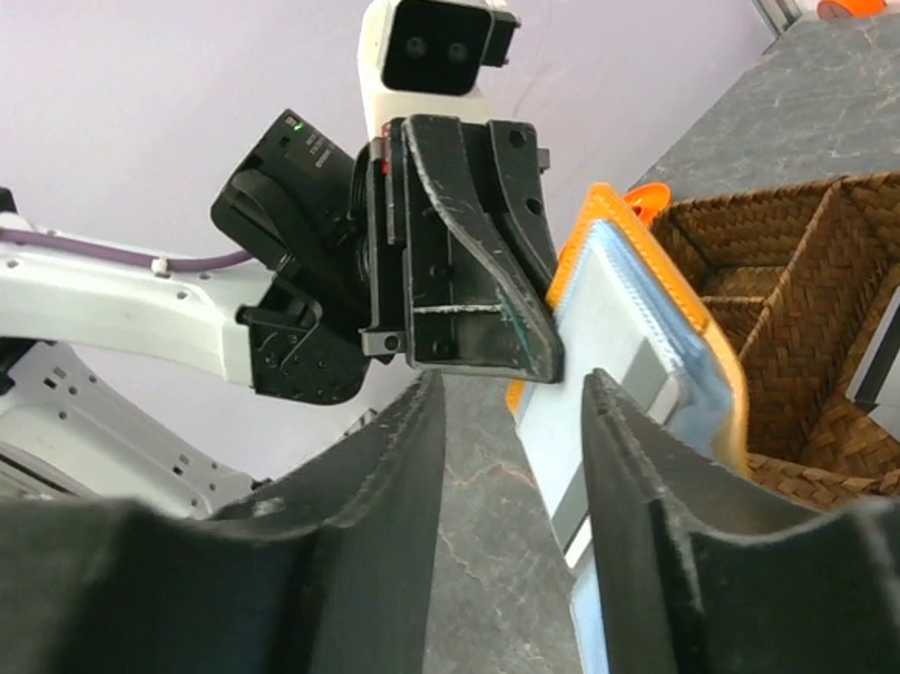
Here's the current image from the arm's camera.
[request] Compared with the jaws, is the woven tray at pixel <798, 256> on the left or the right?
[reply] Right.
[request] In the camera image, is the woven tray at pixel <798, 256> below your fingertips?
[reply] No.
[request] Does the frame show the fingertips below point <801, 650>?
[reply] No.
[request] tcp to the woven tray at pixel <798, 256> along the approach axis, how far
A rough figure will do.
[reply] 7 inches.
